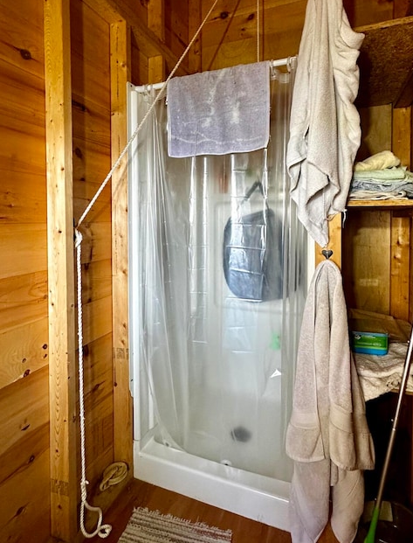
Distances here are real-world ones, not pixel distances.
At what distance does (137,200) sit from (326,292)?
0.91 m

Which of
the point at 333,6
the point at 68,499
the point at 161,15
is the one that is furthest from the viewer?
the point at 161,15

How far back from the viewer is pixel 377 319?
153cm

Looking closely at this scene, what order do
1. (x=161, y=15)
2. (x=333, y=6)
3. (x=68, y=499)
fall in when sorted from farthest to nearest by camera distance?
(x=161, y=15) → (x=68, y=499) → (x=333, y=6)

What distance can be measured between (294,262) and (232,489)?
0.96m

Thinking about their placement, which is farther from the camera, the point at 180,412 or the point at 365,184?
the point at 180,412

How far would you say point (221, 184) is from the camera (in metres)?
1.29

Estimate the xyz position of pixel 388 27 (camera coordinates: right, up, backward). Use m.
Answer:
(0.59, 0.79, -0.95)

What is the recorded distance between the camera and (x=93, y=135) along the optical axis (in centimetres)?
128

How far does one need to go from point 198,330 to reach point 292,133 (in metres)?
0.90

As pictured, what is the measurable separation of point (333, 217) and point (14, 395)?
1201 millimetres

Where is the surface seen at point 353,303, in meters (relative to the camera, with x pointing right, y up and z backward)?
(0.77, -0.16, -1.67)

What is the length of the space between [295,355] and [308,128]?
83cm

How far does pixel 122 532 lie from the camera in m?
1.30

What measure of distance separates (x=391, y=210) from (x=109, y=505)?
1796mm

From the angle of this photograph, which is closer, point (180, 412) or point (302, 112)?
point (302, 112)

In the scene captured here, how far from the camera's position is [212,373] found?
143cm

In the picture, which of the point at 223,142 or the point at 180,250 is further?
the point at 180,250

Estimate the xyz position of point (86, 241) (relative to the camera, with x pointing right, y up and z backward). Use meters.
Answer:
(-0.50, 0.13, -1.29)

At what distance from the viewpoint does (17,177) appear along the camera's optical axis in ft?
3.18

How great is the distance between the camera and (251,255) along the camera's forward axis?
128cm

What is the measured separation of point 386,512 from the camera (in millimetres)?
1293

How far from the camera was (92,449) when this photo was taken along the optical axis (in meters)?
1.40
